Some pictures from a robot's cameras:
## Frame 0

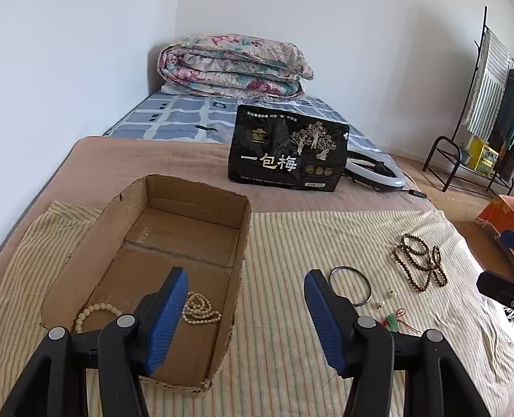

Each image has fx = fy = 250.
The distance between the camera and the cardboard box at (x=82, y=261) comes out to 8.5 inches.
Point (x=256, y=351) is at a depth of 9.1 inches.
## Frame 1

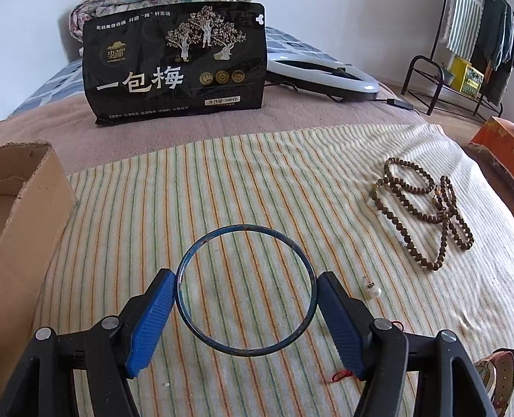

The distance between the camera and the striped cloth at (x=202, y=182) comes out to 8.1 inches.
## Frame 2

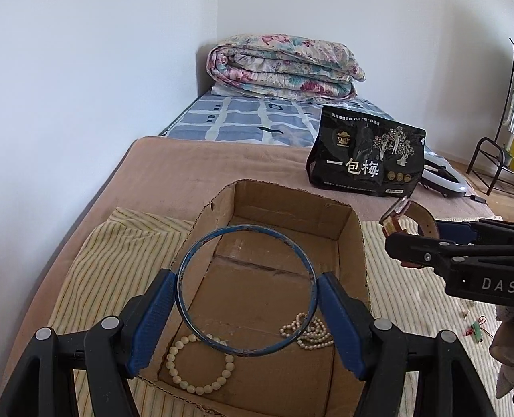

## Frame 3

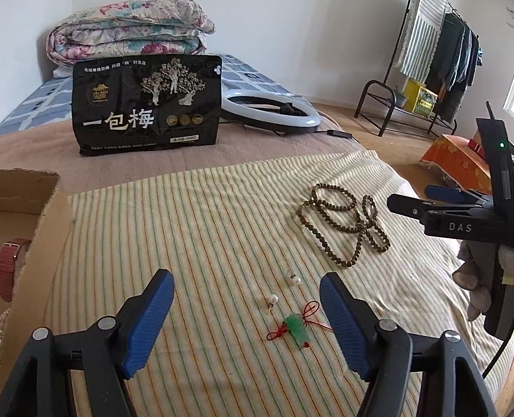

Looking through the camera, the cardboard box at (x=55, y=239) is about 6.9 inches away.
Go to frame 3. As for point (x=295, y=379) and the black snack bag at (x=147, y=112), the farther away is the black snack bag at (x=147, y=112).
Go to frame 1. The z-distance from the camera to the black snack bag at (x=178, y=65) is 10.0 inches.
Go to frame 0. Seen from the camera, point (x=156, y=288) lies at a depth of 10.3 inches.
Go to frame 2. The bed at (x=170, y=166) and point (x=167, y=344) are 13.9 inches apart.
